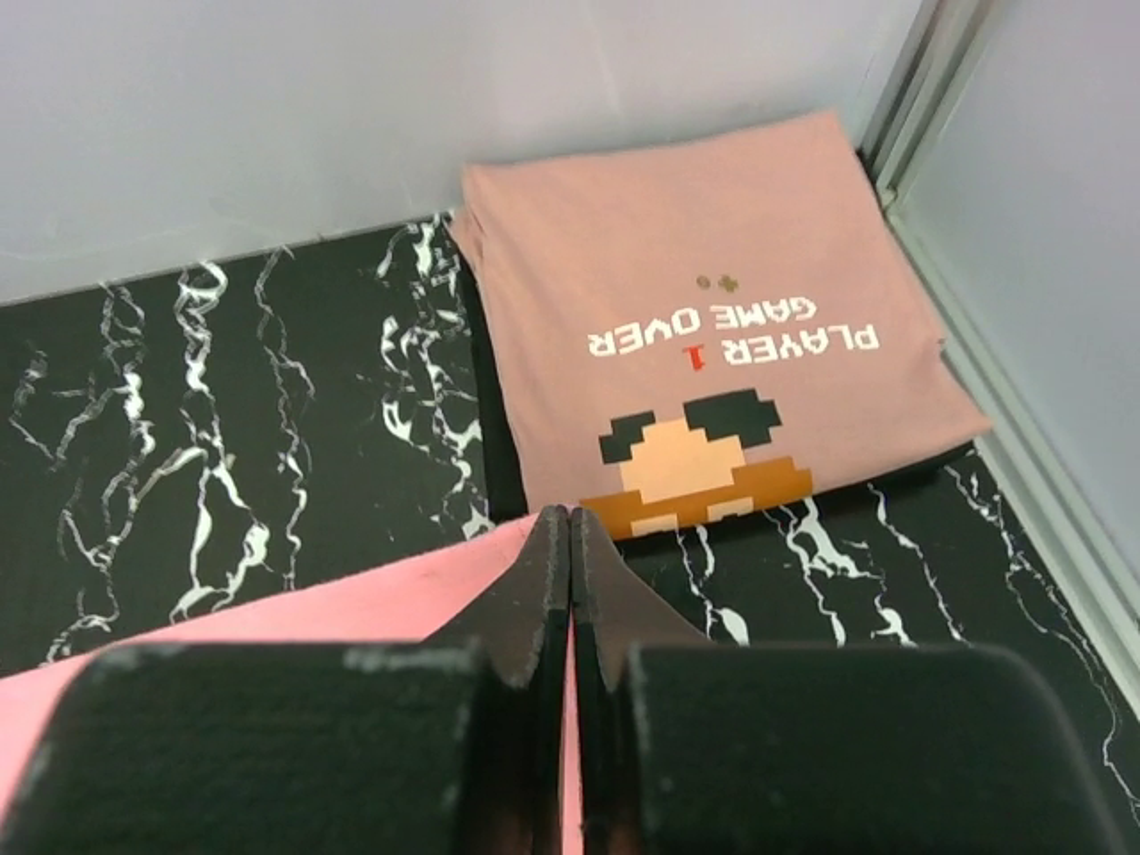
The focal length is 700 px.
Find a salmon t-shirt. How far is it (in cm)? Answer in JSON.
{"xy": [713, 357], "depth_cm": 32.9}
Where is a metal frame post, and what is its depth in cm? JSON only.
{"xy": [927, 89], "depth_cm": 40.2}
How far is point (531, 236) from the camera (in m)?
0.365
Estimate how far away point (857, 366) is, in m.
0.331
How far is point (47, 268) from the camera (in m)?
0.382
